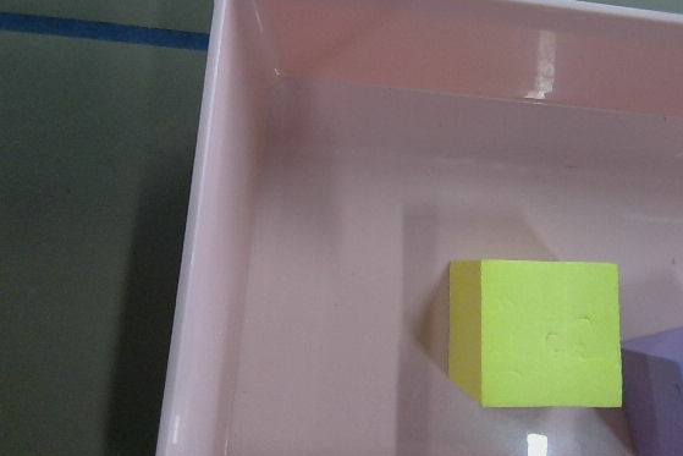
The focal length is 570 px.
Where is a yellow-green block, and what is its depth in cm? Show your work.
Location: (533, 340)
Opposite edges: (450, 333), (618, 333)
Size in pixels = 618 - 450 = 168 px
True size ≈ 8.0 cm
Distance from the camera = focal length · true size / size in pixels = 570 · 8.0 / 168 = 27.1 cm
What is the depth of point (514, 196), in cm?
31.8
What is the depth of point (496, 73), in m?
0.296
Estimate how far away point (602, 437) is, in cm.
30.1
